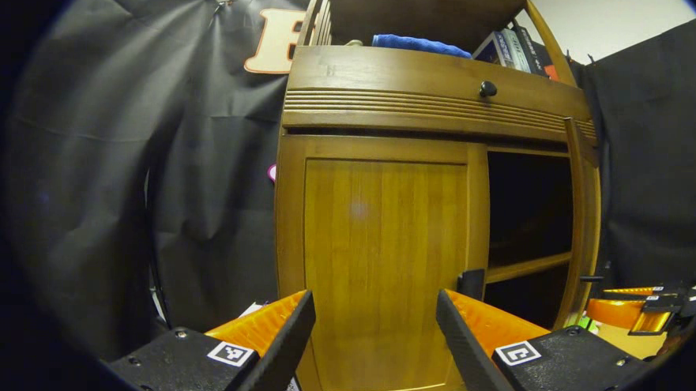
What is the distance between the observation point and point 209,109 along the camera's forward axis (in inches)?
23.44

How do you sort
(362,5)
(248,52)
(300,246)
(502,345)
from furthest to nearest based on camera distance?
(248,52)
(362,5)
(300,246)
(502,345)

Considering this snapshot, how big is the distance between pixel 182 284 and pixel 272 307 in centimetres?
58.5

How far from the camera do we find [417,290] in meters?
0.286

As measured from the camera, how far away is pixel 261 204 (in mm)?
647

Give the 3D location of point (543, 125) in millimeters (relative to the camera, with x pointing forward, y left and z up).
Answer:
(292, -301, 118)

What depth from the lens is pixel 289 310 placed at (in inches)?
4.94

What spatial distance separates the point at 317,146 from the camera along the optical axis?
0.947 ft

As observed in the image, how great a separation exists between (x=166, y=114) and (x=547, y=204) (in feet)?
3.116

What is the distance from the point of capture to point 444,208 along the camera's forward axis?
292 mm

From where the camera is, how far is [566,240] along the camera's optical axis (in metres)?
0.388

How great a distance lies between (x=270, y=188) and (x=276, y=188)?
1.284 ft

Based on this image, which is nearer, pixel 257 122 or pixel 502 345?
pixel 502 345

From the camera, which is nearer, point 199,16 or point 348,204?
point 348,204

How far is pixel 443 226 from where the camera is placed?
0.291 m

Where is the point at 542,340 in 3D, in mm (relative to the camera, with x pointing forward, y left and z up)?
(61, -72, -68)

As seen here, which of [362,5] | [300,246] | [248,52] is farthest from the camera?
[248,52]

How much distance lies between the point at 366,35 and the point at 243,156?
0.557m

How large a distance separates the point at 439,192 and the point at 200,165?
579 mm

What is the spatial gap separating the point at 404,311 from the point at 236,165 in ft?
1.824

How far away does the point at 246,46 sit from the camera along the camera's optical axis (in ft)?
2.054

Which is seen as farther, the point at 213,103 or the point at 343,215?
the point at 213,103

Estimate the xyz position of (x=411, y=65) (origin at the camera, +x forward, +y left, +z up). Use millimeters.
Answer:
(299, -84, 205)
